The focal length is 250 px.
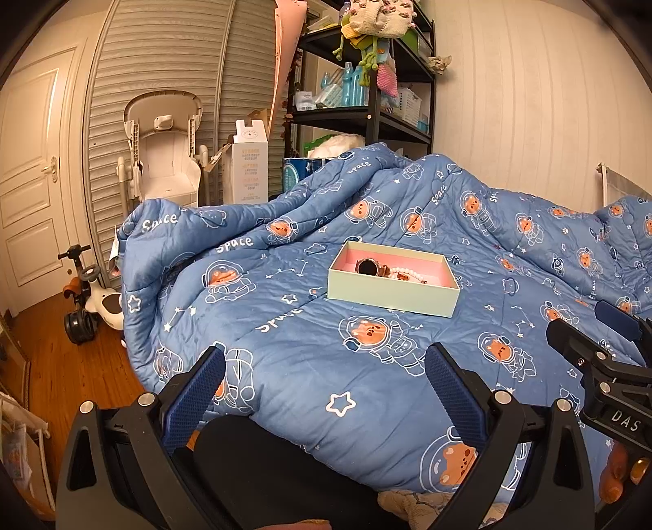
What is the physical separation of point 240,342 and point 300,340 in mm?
70

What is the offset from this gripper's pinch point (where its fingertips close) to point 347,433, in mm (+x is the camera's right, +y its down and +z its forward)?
(19, 104, 56)

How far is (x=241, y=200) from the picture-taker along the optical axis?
0.727m

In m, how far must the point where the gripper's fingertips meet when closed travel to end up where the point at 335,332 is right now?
0.179

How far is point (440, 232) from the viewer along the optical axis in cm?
59.8

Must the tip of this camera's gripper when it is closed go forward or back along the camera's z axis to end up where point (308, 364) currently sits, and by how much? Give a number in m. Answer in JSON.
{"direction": "forward", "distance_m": 0.114}

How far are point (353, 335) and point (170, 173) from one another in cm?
141.7

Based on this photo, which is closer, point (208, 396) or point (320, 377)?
point (208, 396)

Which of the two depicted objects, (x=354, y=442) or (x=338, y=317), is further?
(x=338, y=317)

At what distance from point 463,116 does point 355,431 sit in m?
1.674

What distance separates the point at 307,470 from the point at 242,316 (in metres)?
0.200

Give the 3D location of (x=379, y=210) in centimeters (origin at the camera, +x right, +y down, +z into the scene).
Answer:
(12.9, -15.3, 58.0)

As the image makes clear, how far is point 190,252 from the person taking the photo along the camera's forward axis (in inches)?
15.23

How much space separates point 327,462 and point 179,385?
0.599 ft

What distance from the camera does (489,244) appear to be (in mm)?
592

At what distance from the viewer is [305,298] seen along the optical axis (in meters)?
0.369

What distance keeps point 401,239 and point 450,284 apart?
24.8 centimetres

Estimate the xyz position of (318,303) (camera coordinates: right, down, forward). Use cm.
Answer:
(-1.1, 4.2, 36.0)

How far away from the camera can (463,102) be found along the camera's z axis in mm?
1093

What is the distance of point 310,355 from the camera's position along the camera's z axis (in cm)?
25.8

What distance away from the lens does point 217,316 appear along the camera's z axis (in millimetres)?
301

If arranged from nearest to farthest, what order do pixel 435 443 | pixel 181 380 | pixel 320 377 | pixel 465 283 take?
pixel 181 380 → pixel 435 443 → pixel 320 377 → pixel 465 283

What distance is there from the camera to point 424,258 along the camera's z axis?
0.463m

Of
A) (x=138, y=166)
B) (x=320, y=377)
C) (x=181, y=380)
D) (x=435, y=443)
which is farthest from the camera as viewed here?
(x=138, y=166)

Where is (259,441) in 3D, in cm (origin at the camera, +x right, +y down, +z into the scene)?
(-6.6, 16.8, 20.6)

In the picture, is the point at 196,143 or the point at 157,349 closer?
the point at 157,349

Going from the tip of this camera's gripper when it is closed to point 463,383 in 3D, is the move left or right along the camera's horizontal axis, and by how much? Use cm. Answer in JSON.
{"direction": "right", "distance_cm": 5.1}
